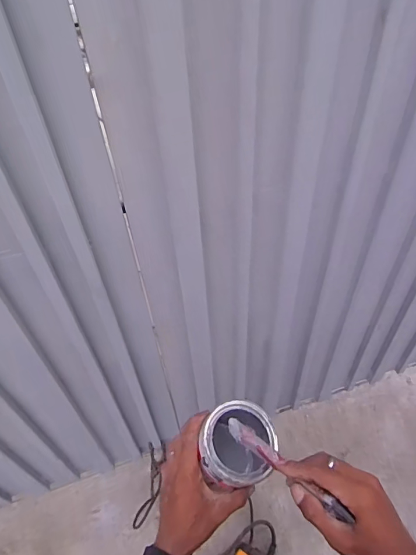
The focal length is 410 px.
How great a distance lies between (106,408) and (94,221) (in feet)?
2.043

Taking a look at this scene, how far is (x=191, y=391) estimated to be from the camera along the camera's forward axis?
1.201 m

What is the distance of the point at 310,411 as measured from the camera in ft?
5.233

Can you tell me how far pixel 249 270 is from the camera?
0.879 m

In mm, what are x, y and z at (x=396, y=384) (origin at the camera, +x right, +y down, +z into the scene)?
(770, 437, 1659)

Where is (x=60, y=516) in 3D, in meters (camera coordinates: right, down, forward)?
(-0.510, 0.824, 1.401)

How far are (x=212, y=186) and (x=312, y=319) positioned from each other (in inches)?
21.82

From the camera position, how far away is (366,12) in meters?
0.566

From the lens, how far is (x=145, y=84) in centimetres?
55.5

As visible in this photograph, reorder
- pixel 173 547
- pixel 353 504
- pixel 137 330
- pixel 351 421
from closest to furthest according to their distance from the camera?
pixel 353 504, pixel 173 547, pixel 137 330, pixel 351 421

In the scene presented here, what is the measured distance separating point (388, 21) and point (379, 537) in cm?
65.6

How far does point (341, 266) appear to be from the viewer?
976 millimetres

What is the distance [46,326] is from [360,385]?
130.7cm

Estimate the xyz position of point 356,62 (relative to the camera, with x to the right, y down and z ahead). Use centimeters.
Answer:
(22.5, -32.4, 61.3)

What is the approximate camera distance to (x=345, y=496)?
0.407m

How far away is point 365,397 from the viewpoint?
1625 millimetres

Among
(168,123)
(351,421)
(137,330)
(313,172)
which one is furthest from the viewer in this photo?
(351,421)

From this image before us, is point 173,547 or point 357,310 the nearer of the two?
point 173,547

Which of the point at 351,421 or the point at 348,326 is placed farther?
the point at 351,421

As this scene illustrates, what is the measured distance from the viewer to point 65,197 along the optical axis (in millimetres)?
618

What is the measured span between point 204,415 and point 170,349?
48.0 centimetres

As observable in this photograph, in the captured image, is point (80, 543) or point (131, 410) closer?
point (131, 410)

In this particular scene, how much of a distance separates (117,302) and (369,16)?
67.1 cm
